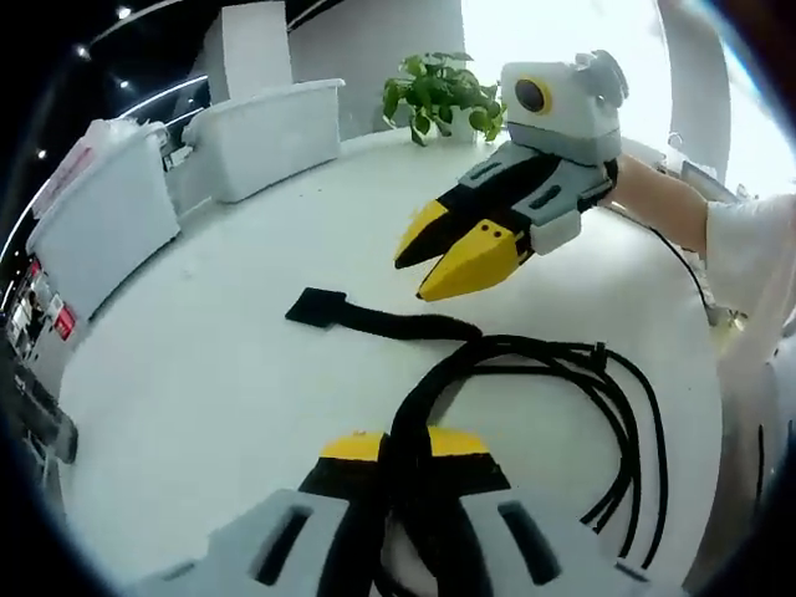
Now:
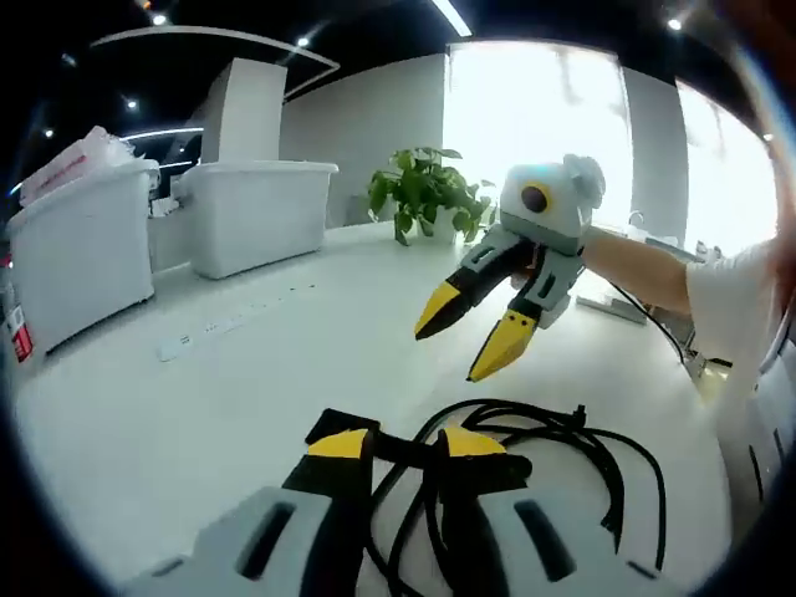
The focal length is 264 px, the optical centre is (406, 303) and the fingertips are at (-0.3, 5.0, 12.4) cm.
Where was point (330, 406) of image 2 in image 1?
[311, 285]
